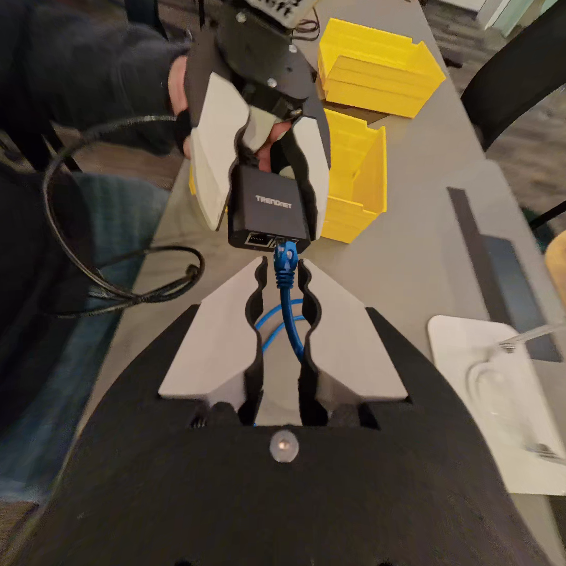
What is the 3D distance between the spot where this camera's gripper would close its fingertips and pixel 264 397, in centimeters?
22.2

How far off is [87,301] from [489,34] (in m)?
5.592

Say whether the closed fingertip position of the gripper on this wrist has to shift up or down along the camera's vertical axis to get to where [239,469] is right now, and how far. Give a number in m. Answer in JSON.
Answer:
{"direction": "down", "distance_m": 0.051}

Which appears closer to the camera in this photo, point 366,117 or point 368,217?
point 368,217

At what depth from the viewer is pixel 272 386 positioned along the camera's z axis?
31.1 centimetres

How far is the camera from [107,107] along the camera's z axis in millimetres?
252

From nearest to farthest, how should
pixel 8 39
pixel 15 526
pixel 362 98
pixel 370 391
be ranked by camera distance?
pixel 370 391 → pixel 8 39 → pixel 362 98 → pixel 15 526

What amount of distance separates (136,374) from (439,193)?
66.2 cm

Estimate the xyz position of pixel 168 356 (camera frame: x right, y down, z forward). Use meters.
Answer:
(-0.035, 0.023, 0.073)

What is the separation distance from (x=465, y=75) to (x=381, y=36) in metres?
2.983

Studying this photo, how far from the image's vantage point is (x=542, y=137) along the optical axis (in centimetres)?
224.2

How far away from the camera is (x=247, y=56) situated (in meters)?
0.154

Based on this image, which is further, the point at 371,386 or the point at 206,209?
the point at 206,209

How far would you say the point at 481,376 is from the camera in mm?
350

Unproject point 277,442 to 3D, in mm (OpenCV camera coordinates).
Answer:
(-1, 35, 51)

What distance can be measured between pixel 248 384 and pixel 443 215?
1.945 ft

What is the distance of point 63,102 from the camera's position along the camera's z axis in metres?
0.263

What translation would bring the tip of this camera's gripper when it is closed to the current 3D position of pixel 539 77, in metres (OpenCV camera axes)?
(0.860, -0.677, 0.645)

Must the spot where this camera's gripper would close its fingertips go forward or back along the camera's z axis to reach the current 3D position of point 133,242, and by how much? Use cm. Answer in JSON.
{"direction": "forward", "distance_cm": 22.9}

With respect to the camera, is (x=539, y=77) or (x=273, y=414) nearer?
(x=273, y=414)

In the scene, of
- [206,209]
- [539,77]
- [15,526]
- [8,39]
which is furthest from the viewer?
[539,77]

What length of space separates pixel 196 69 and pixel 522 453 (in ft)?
1.781

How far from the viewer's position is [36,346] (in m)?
0.277

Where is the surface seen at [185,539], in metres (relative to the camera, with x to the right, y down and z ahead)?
(-0.016, 0.041, 0.038)

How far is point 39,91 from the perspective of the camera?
260 mm

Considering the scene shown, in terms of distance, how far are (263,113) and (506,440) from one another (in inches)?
19.24

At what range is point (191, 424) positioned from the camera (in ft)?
0.189
